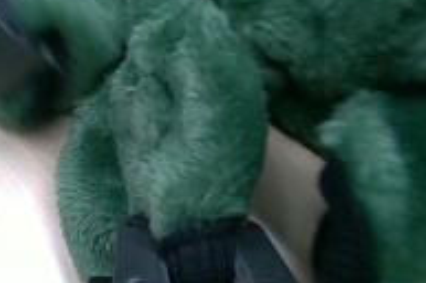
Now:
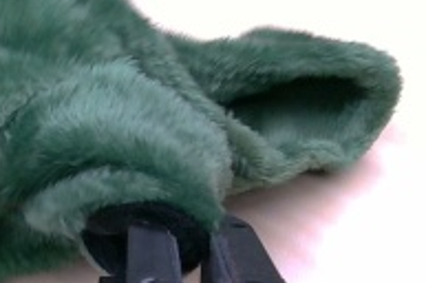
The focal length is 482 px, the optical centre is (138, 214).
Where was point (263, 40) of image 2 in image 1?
out of view
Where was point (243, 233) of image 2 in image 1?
on the gripper
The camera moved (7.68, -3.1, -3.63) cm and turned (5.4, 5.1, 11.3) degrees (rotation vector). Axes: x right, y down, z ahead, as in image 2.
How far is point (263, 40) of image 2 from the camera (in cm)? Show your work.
Match in image 1: out of view, so can't triangulate
Depth by eye ≈ 16.9 cm
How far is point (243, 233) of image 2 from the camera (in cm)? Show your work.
Match in image 1: it moves with the camera, so can't triangulate
Depth by eye ≈ 9.4 cm
